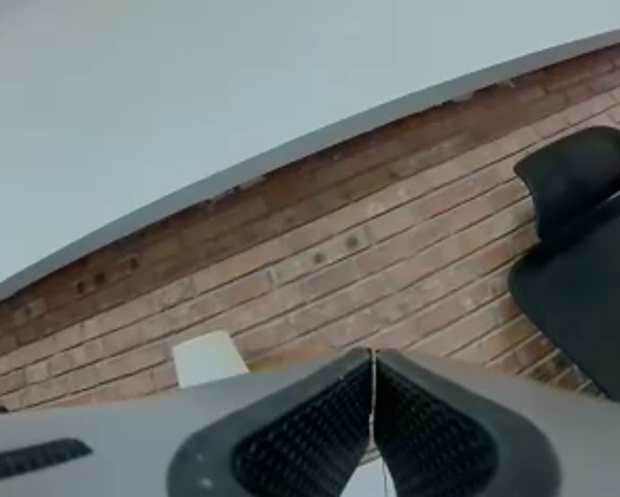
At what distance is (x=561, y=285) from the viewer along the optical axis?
0.527 m

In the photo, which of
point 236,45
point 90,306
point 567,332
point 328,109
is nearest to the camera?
point 567,332

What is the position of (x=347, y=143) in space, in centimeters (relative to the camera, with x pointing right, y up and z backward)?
(9.0, 26.6, -77.9)

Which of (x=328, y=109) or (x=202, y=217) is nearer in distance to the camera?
(x=328, y=109)

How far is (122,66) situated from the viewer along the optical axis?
0.767 m

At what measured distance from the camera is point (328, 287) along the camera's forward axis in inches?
28.88

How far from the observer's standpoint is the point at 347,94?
2.130 ft

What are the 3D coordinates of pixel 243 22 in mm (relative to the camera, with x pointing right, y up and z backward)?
(-201, 590, -734)

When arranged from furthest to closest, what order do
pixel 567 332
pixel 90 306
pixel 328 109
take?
pixel 90 306
pixel 328 109
pixel 567 332

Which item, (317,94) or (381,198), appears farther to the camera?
(381,198)

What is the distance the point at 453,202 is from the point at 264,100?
507 mm

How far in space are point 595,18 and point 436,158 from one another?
71.7cm

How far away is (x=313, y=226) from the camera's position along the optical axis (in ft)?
2.499

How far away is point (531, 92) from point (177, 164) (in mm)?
969

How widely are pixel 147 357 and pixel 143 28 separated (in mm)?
901

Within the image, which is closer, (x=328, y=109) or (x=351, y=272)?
(x=328, y=109)

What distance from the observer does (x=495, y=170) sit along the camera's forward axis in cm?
70.5

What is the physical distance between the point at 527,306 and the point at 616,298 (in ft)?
0.662

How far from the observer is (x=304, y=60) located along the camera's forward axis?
2.235ft

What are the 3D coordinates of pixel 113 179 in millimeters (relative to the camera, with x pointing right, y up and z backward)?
(-466, 147, -708)

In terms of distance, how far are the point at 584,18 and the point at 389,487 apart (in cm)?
128.8

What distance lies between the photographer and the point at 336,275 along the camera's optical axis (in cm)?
73.5

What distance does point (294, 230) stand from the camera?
76.7 centimetres
